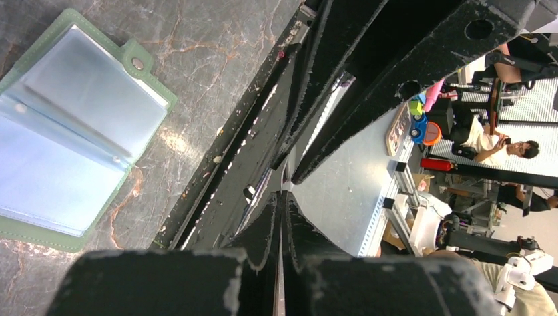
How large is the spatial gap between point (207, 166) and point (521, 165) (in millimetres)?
4254

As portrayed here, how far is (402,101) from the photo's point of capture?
0.125m

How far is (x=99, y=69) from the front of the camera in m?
0.228

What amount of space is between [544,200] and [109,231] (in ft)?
15.587

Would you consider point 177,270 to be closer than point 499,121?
Yes

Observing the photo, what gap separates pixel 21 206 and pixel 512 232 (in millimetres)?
4853

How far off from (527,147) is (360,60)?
4.150 m

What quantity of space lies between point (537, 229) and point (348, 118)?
4.775 m

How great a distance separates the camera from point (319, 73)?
12.6 cm

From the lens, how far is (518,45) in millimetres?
1132

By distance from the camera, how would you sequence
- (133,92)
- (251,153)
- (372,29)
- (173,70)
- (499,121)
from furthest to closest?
1. (499,121)
2. (251,153)
3. (173,70)
4. (133,92)
5. (372,29)

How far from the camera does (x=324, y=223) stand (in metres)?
0.531

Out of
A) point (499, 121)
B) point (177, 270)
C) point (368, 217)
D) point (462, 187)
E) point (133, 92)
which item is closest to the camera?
point (177, 270)

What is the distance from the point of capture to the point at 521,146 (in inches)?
127.02

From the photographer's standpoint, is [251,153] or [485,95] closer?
[251,153]

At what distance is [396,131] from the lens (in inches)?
28.82

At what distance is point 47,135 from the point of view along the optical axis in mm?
207

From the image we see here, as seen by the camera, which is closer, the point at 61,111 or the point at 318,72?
the point at 318,72

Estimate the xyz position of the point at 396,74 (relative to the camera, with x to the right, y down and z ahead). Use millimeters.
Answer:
(48, -34, 117)

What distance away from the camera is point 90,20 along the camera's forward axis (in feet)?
0.732

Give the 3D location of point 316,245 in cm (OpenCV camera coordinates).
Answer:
(1.0, 2.4, 7.8)

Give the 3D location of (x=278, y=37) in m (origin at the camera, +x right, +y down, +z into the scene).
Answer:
(0.000, -0.159, 0.380)

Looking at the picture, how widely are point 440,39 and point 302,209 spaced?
39.2 cm
